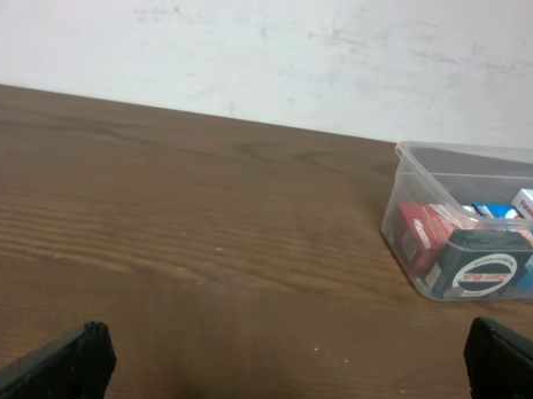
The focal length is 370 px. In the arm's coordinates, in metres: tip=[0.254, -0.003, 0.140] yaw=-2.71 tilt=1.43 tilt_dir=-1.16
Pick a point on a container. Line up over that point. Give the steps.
Container: at (473, 257)
Going straight down, the gripper lands: below the picture
Offset right in the picture ≈ 0.172 m
Offset up in the picture ≈ 0.163 m
Picture right, in the arm's axes = (cos(yaw), sin(yaw)) = (cos(-2.71), sin(-2.71)) = (-0.908, -0.418)
Picture up, in the arm's axes = (-sin(yaw), cos(yaw)) = (0.418, -0.908)
Move = offset right * picture right + offset up * picture up = 0.172 * (-0.908, -0.418) + 0.163 * (0.418, -0.908) = (-0.088, -0.220) m
Target = tip + move = (0.254, -0.003) + (-0.088, -0.220) = (0.166, -0.223) m
Distance to move = sqrt((-0.088)^2 + (-0.220)^2) = 0.237 m
Lined up to begin with (within 0.02 m)? 0.237 >= 0.02, so no
